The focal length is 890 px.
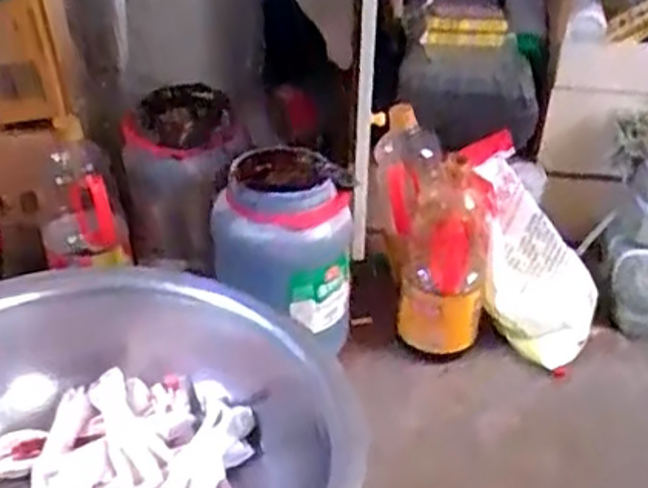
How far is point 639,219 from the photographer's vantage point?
4.015 ft

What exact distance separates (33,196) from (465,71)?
60.7 cm

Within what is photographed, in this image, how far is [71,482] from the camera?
63.4 cm

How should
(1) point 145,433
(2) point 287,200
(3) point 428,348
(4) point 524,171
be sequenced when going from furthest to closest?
1. (4) point 524,171
2. (3) point 428,348
3. (2) point 287,200
4. (1) point 145,433

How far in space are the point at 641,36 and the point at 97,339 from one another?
899 mm

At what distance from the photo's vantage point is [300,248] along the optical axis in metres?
1.052

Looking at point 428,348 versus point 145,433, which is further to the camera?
point 428,348

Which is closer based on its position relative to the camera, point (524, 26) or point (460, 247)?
point (460, 247)

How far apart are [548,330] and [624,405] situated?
0.438 feet

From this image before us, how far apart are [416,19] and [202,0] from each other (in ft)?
2.184

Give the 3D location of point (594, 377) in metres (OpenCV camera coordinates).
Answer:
(0.356, 0.176, 1.144)

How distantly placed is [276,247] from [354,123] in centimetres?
17.4

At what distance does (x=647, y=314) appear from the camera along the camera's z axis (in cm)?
119.3

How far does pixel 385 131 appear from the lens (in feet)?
3.830

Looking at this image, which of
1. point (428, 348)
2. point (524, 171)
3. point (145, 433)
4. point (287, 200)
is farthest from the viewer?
point (524, 171)

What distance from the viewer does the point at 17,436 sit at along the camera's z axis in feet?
2.209

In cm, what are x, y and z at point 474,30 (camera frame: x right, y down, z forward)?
(21.2, -30.0, 124.2)

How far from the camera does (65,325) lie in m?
0.702

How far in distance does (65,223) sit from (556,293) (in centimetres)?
66.8

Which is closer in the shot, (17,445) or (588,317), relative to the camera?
(17,445)

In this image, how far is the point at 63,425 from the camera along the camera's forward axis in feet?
2.232

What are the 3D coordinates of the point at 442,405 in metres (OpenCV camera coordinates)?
(0.156, 0.213, 1.157)

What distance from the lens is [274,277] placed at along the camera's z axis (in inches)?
42.07
